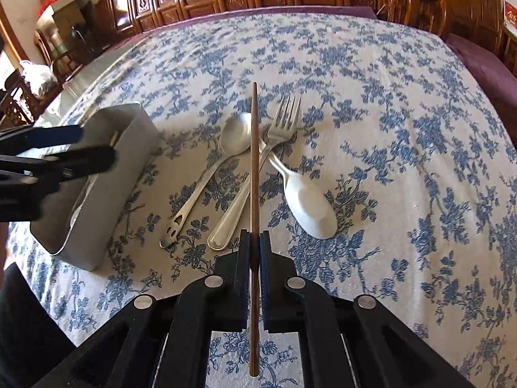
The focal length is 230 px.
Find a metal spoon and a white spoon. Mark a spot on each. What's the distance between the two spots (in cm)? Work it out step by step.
Metal spoon: at (234, 139), depth ≈ 25.0 cm
White spoon: at (309, 207), depth ≈ 17.5 cm
Offset in the image plane ≈ 9.5 cm
Depth offset = 25.0 - 17.5 = 7.5 cm
Distance = sqrt(offset in the image plane^2 + depth offset^2) = sqrt(9.5^2 + 7.5^2) = 12.1 cm
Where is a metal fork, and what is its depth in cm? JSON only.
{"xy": [287, 117], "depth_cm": 25.5}
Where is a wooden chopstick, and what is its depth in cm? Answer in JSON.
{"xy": [254, 191], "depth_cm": 14.6}
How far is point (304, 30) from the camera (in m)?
0.409
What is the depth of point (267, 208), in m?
0.198
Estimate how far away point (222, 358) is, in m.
0.133
